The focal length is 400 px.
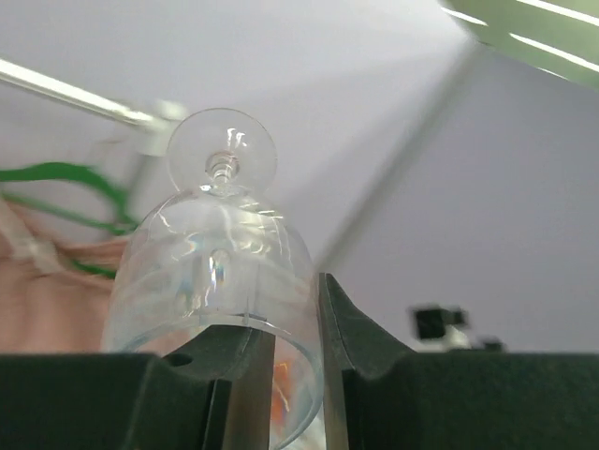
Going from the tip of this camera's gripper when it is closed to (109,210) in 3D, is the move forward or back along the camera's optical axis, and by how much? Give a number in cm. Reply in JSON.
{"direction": "forward", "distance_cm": 33.5}

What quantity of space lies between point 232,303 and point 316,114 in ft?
2.527

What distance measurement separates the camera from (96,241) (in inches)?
19.49

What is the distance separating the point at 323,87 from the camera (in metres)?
0.803

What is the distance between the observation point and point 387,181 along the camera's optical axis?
106.0 cm

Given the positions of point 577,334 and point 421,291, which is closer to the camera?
point 577,334

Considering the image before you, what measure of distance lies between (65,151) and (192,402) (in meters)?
0.673

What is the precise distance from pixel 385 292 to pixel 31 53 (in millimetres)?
838

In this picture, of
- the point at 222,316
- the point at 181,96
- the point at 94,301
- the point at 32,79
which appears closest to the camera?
the point at 222,316

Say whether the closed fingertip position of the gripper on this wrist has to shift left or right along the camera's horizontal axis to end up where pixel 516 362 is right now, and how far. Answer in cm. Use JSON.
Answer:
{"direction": "right", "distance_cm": 1.9}

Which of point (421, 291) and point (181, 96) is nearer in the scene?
point (181, 96)

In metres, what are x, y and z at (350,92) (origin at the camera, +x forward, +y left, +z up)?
(0.848, -0.108, 0.279)

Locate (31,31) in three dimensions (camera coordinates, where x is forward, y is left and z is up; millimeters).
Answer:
(499, 332, 239)

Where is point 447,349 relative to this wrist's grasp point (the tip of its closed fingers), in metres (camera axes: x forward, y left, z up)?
(0.299, -0.168, -0.120)

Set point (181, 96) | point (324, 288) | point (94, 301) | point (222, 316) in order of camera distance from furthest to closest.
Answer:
point (181, 96) > point (94, 301) > point (324, 288) > point (222, 316)

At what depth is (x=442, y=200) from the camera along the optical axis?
950 millimetres

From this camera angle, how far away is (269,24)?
0.665 m

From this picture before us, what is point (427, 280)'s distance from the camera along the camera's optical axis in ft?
3.081

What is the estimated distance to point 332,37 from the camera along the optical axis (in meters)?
0.743

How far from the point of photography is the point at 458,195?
3.041 ft

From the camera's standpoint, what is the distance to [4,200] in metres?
0.415

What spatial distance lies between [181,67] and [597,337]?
0.848m

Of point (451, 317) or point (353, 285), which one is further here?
point (353, 285)

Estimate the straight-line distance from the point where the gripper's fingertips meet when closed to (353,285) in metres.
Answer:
0.947

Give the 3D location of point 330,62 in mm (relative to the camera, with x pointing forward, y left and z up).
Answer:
(775, -61, 313)

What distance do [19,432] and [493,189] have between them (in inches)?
37.91

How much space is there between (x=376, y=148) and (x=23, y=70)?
0.782 metres
